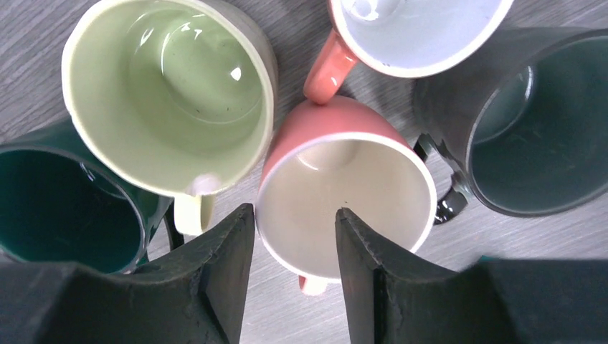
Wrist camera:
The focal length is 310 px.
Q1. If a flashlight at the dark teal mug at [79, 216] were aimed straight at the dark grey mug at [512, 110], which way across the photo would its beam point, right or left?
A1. right

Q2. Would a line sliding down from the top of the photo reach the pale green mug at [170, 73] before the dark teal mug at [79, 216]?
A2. yes

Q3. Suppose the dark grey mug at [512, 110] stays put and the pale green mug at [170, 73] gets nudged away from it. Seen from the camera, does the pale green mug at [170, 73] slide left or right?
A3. left

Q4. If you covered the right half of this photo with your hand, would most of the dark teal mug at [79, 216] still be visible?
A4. yes

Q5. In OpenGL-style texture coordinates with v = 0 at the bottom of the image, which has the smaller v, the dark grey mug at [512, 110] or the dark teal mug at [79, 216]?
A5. the dark teal mug

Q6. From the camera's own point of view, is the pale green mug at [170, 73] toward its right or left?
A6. left

